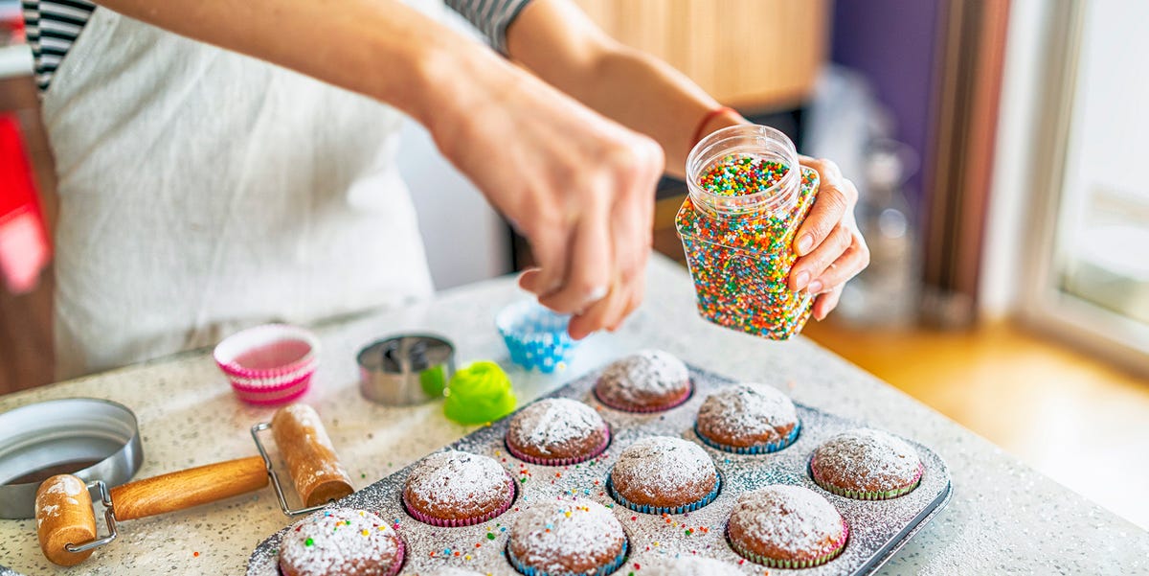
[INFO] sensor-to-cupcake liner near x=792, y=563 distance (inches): 30.6
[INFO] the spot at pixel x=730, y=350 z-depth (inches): 41.9
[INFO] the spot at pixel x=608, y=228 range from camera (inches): 26.9
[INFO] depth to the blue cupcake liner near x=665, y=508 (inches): 32.7
